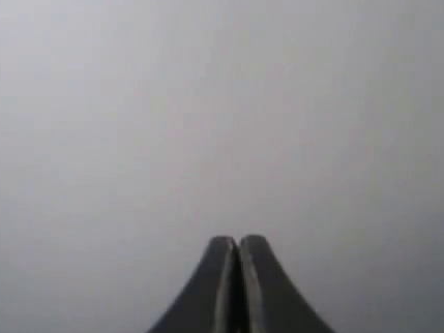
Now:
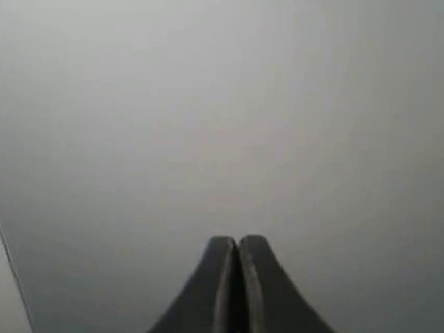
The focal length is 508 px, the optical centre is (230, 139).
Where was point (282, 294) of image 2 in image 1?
on the gripper
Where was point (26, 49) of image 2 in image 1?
out of view
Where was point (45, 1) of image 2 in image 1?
out of view
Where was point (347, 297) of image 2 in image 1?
out of view
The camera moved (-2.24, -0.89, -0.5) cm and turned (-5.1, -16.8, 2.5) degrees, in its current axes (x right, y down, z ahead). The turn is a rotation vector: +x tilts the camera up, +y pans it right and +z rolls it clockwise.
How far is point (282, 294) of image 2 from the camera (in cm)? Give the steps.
Same point in image 1: it moves with the camera, so can't triangulate
Estimated depth ≈ 8.8 cm
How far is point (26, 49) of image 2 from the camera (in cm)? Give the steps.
Same point in image 1: out of view, so can't triangulate
Estimated depth ≈ 68.5 cm
